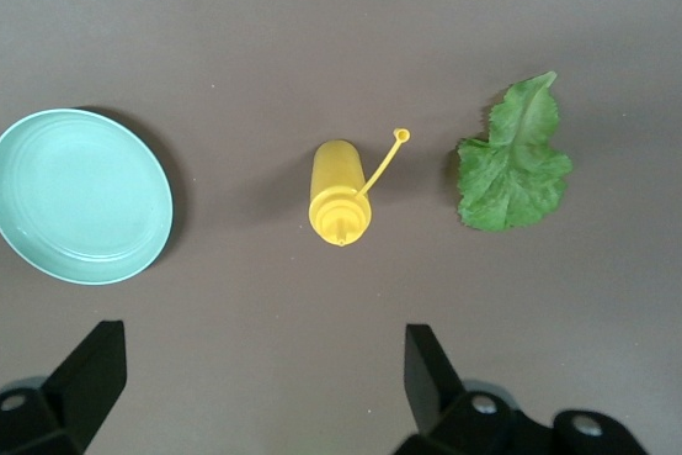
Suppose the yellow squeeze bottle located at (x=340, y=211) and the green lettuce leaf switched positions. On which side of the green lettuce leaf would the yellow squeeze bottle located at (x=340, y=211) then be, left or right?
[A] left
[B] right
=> B
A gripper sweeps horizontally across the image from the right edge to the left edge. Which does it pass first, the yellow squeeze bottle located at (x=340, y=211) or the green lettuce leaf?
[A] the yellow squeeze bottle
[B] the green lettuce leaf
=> B
